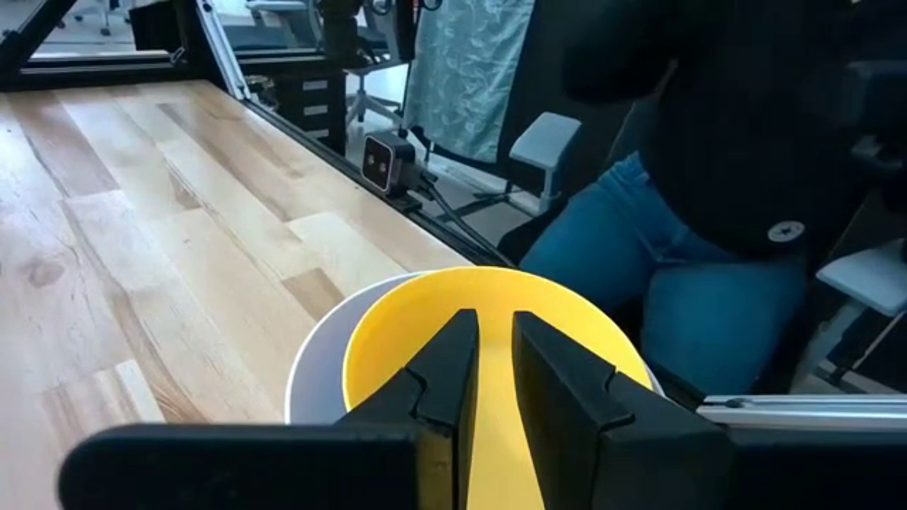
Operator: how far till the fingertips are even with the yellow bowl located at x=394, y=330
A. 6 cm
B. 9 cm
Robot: B
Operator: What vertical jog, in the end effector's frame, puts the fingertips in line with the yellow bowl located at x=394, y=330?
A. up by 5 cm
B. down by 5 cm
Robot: B
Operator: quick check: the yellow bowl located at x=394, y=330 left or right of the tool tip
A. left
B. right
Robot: A
